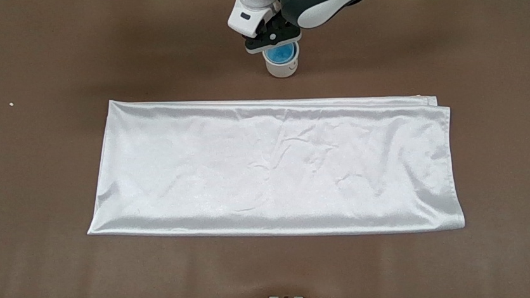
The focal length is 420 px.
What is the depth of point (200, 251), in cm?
100.2
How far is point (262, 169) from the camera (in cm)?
105.8
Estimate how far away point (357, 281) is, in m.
0.970
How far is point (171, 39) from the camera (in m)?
1.203
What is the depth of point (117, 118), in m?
1.105
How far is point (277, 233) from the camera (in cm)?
100.3
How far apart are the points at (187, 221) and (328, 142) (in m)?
0.399
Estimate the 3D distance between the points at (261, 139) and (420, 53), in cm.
50.5
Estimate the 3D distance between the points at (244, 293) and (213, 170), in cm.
29.9
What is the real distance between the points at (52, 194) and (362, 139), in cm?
80.1
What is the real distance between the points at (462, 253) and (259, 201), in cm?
49.5
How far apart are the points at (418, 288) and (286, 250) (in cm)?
31.4
